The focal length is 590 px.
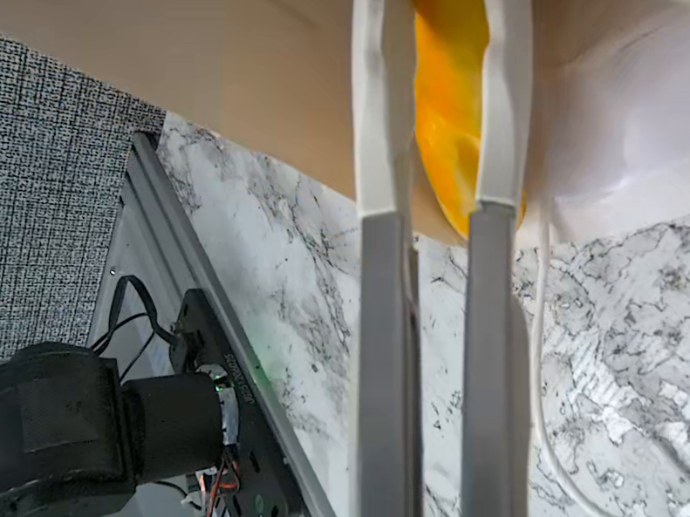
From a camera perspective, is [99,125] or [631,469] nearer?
[631,469]

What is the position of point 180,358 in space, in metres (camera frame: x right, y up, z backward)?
(-0.118, -0.070, -0.473)

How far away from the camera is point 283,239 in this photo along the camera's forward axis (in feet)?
1.29

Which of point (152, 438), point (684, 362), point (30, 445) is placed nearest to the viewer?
point (684, 362)

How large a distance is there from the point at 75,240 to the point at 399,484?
26.59 inches

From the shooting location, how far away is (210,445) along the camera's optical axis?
0.41 meters

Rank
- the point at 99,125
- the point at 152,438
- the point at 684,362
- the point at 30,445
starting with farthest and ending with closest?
1. the point at 99,125
2. the point at 152,438
3. the point at 30,445
4. the point at 684,362

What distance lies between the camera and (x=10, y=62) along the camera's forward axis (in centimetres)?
56.2

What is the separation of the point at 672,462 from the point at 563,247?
81 mm

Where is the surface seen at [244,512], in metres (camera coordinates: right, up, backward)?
(-0.061, -0.155, -0.404)

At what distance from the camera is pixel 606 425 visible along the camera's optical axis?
0.20 metres

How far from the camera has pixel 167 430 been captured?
39.2cm

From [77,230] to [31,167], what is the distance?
7.9 centimetres

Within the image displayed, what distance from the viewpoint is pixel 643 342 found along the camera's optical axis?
18.9cm

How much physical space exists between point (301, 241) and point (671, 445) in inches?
9.67

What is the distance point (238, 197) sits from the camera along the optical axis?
0.45 metres

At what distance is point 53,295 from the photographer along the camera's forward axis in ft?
2.34

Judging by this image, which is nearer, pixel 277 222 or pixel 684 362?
pixel 684 362

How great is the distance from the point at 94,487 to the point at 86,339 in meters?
0.44

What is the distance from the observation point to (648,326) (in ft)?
0.61

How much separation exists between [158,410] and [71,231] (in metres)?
0.34

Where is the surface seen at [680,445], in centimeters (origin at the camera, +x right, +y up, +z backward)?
(11.1, -5.8, -17.7)
